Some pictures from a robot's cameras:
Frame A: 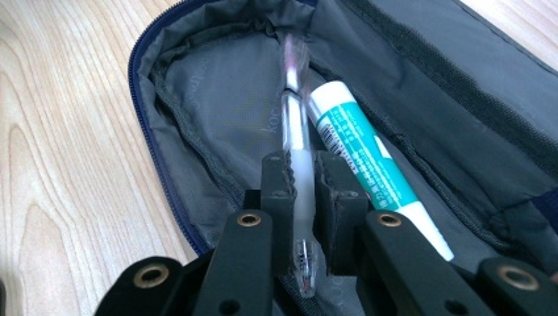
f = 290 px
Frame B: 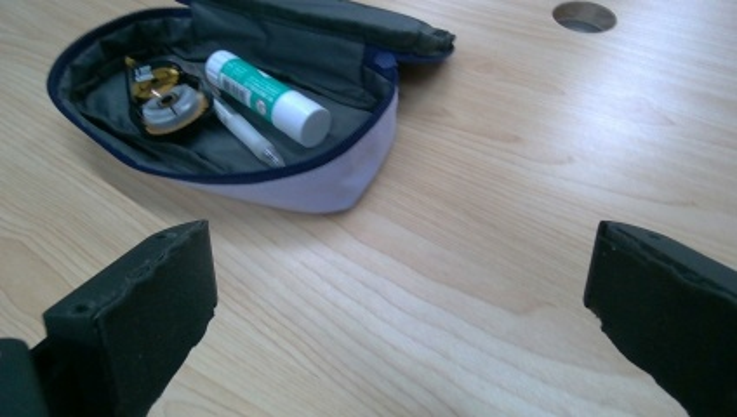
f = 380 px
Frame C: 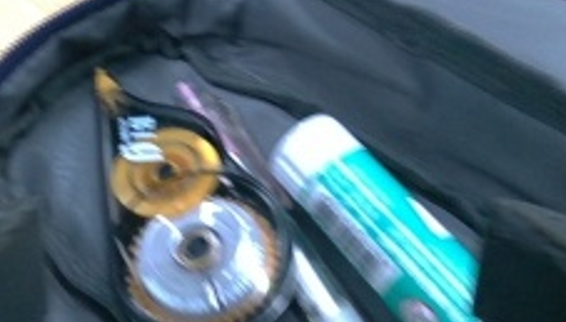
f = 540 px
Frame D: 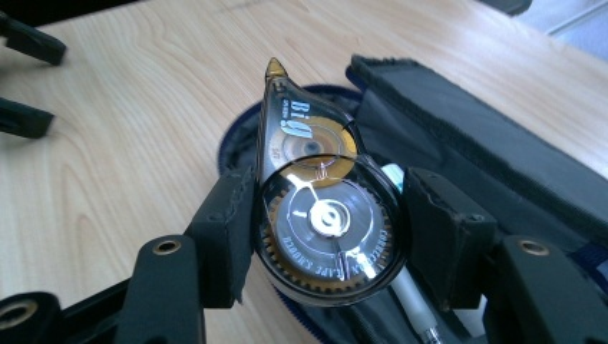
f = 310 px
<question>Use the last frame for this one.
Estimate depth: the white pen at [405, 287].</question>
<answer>Measured from the camera, the white pen at [405, 287] is 15.9 cm away.</answer>
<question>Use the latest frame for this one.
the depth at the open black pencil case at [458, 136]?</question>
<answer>The distance between the lens and the open black pencil case at [458, 136] is 18.1 cm.</answer>
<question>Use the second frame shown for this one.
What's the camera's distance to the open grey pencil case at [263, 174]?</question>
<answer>The distance from the camera to the open grey pencil case at [263, 174] is 18.0 cm.</answer>
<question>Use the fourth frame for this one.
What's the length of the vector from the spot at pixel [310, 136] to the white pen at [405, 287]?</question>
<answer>Between the spot at pixel [310, 136] and the white pen at [405, 287], the distance is 9.9 cm.</answer>
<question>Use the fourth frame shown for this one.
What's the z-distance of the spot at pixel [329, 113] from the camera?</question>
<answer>Looking through the camera, the spot at pixel [329, 113] is about 12.1 cm away.</answer>
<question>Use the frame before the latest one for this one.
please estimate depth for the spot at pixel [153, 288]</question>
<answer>From where the picture was taken, the spot at pixel [153, 288] is about 13.5 cm away.</answer>
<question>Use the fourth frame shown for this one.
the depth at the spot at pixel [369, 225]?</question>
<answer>The photo places the spot at pixel [369, 225] at a depth of 8.8 cm.</answer>
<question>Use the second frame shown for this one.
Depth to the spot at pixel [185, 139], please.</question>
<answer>Along the camera's viewing axis, the spot at pixel [185, 139] is 23.4 cm out.</answer>
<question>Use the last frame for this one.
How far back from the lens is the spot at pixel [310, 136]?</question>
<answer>The spot at pixel [310, 136] is at a depth of 11.3 cm.</answer>
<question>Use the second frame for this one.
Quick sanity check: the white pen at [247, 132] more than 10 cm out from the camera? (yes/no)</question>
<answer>Yes.</answer>
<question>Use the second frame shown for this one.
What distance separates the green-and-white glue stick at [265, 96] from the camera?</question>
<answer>The camera sees the green-and-white glue stick at [265, 96] at a depth of 22.8 cm.</answer>
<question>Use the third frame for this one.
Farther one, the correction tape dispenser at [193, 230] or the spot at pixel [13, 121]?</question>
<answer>Depth comparison of the correction tape dispenser at [193, 230] and the spot at pixel [13, 121]: the farther is the spot at pixel [13, 121].</answer>
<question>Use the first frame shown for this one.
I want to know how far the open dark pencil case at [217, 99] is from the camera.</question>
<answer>The z-distance from the camera to the open dark pencil case at [217, 99] is 16.2 cm.</answer>
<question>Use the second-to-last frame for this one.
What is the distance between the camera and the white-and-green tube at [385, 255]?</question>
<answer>The distance from the camera to the white-and-green tube at [385, 255] is 14.2 cm.</answer>
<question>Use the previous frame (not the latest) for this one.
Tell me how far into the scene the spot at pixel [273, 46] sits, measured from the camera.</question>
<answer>The spot at pixel [273, 46] lies at roughly 19.4 cm from the camera.</answer>
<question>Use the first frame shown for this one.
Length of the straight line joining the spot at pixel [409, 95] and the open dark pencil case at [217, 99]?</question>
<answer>The estimated distance from the open dark pencil case at [217, 99] to the spot at pixel [409, 95] is 10.3 cm.</answer>
